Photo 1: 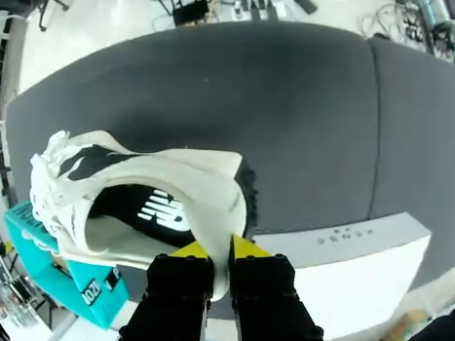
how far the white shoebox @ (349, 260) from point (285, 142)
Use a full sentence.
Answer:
The direct distance between the white shoebox @ (349, 260) and point (285, 142) works out to 22.7 cm.
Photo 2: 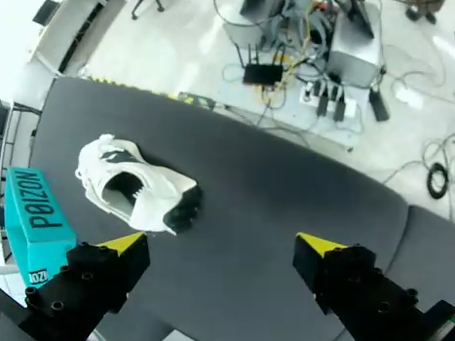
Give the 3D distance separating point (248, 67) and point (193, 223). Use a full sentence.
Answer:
Taking depth into account, point (248, 67) and point (193, 223) are 93.5 cm apart.
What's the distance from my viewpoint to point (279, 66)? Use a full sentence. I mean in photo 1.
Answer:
The estimated depth of point (279, 66) from the camera is 30.7 cm.
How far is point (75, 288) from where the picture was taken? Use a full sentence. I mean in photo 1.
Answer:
Relative to the camera, point (75, 288) sits at a depth of 47.5 cm.
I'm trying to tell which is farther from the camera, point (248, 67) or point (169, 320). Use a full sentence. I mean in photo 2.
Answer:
Comparing how far point (248, 67) and point (169, 320) are from the camera, the farther is point (248, 67).
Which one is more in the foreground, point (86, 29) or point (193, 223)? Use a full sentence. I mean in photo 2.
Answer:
Point (86, 29) and point (193, 223) differ in depth, and the closer of them is point (193, 223).
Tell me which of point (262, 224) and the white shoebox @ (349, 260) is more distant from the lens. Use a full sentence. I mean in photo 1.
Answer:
Of point (262, 224) and the white shoebox @ (349, 260), the one with the larger depth is point (262, 224).
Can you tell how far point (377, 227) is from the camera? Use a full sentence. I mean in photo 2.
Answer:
Point (377, 227) sits 22.4 cm from the camera.
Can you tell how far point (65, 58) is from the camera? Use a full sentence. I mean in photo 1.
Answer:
Point (65, 58) has a depth from the camera of 109.5 cm.
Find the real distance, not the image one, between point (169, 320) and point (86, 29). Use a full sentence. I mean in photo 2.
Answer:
From point (169, 320) to point (86, 29) it is 355.8 cm.
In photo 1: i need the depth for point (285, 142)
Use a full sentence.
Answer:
In camera coordinates, point (285, 142) has a depth of 33.8 cm.
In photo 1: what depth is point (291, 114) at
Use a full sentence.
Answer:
Relative to the camera, point (291, 114) sits at a depth of 32.5 cm.
